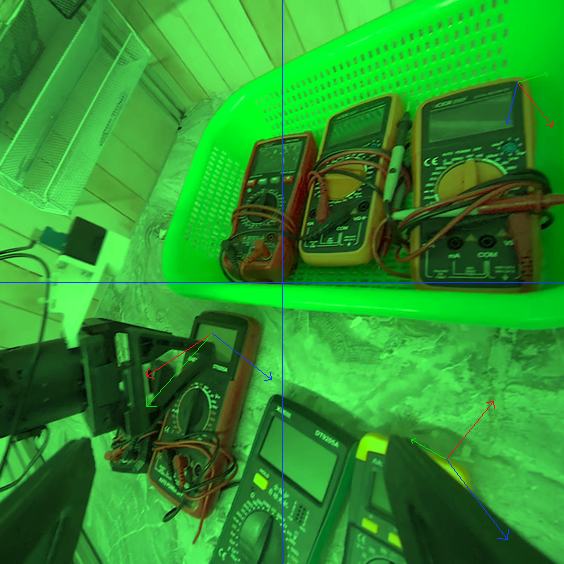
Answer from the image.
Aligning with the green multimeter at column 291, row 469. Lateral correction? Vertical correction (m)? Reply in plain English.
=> Shift it 0.041 metres right and 0.164 metres down.
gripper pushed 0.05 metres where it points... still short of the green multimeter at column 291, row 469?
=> Yes
